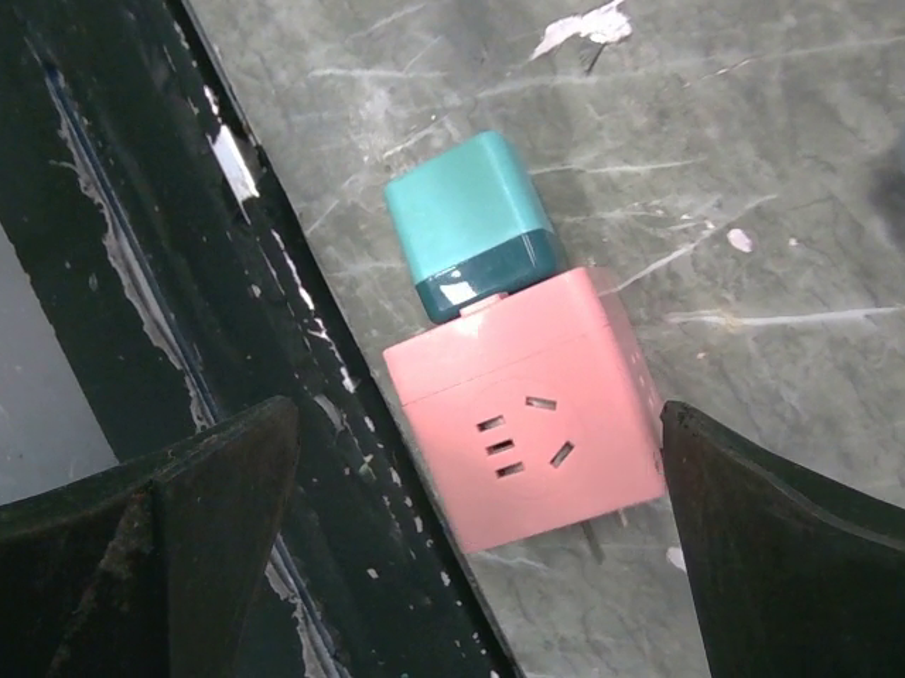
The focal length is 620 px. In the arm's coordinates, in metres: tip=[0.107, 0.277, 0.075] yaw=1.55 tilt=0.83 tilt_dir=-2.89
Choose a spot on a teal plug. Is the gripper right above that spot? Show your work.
Teal plug: pixel (478, 240)
Spot straight below the gripper: (484, 408)
Gap right in the image ≈ -0.008 m
Gap up in the image ≈ 0.043 m
Image right, in the arm's axes = (cos(yaw), sin(yaw)) = (cos(1.55), sin(1.55)) = (0.021, 1.000)
Image up, in the arm's axes = (-sin(yaw), cos(yaw)) = (-1.000, 0.021)
Move = gap right × image right + gap up × image up = -0.008 × (0.021, 1.000) + 0.043 × (-1.000, 0.021) = (-0.043, -0.007) m
New position = tip + move = (0.107, 0.277) + (-0.043, -0.007) = (0.064, 0.270) m
Distance to move = √((-0.043)² + (-0.007)²) = 0.044 m
Lined up (within 0.02 m)? 0.044 ≥ 0.02, so no
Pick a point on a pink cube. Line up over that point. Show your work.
Pink cube: pixel (525, 387)
Spot straight below the gripper: (484, 408)
Gap right in the image ≈ 0.011 m
Gap up in the image ≈ 0.005 m
Image right, in the arm's axes = (cos(yaw), sin(yaw)) = (cos(1.55), sin(1.55)) = (0.021, 1.000)
Image up, in the arm's axes = (-sin(yaw), cos(yaw)) = (-1.000, 0.021)
Move = gap right × image right + gap up × image up = 0.011 × (0.021, 1.000) + 0.005 × (-1.000, 0.021) = (-0.005, 0.011) m
New position = tip + move = (0.107, 0.277) + (-0.005, 0.011) = (0.102, 0.288) m
Distance to move = √((-0.005)² + 0.011²) = 0.012 m
Lined up to begin with (within 0.02 m)? 0.012 < 0.02, so yes
